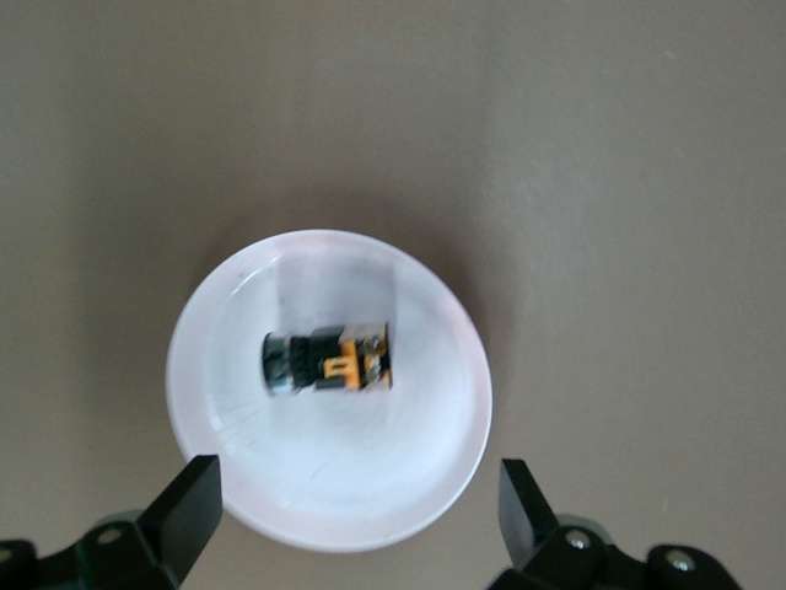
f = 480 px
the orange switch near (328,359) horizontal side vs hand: left
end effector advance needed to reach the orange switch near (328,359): 8.0 cm
